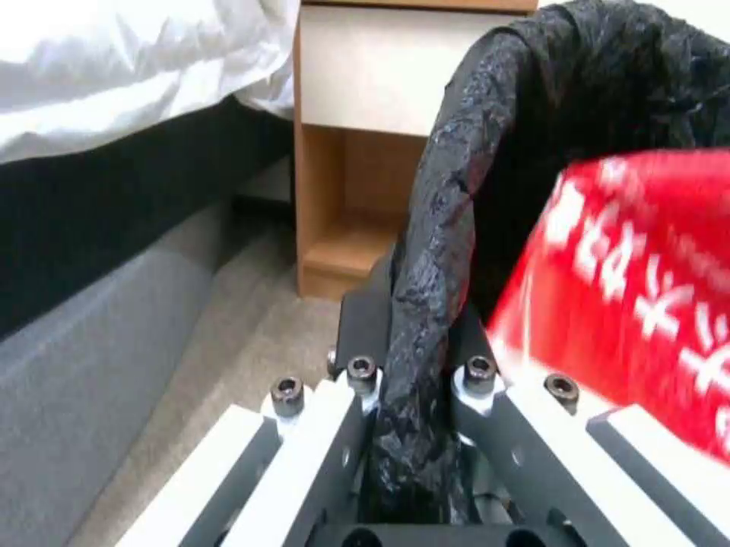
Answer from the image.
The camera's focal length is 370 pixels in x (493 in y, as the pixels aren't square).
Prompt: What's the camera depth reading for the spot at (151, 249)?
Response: 50.7 cm, roughly.

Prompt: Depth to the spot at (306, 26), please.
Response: I'd estimate 62.0 cm.

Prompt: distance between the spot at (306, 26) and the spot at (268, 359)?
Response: 42.5 cm or so.

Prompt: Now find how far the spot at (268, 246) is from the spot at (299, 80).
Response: My estimate is 39.9 cm.

